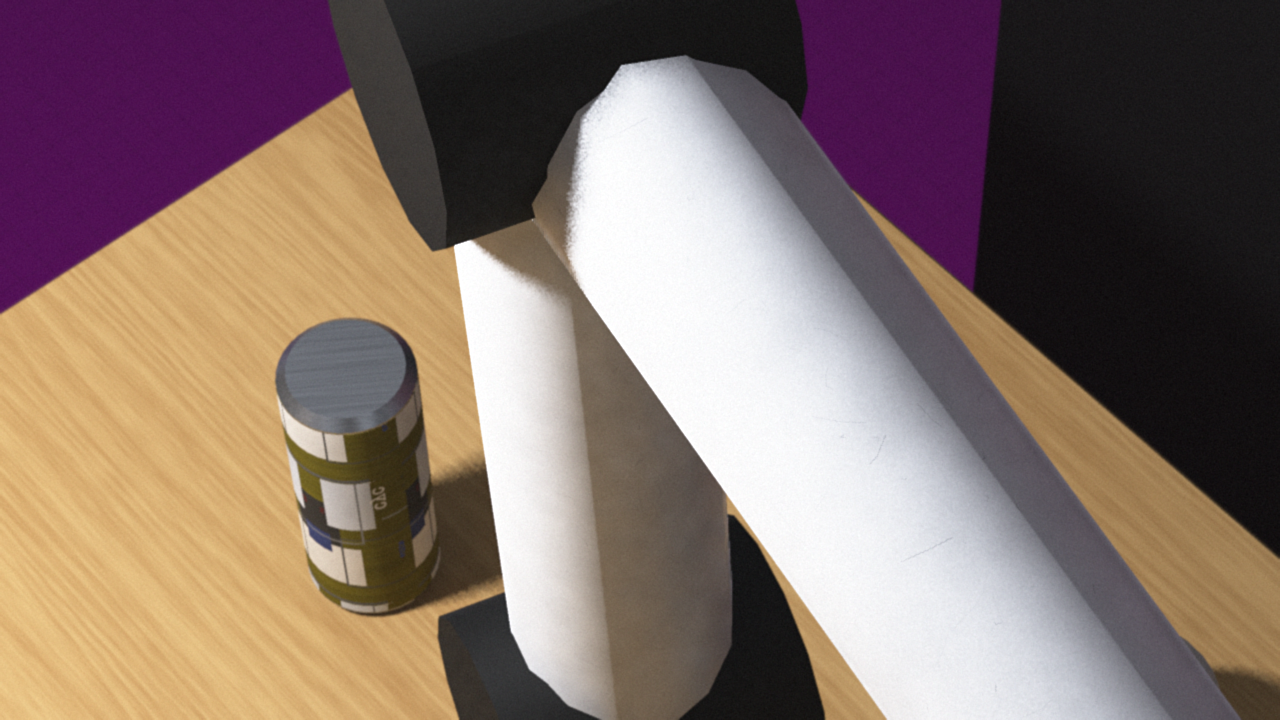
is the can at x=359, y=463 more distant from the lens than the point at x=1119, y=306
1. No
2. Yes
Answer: 1
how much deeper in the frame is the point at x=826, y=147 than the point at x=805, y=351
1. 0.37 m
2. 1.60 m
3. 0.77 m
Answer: 2
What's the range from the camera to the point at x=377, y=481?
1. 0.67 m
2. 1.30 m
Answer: 2
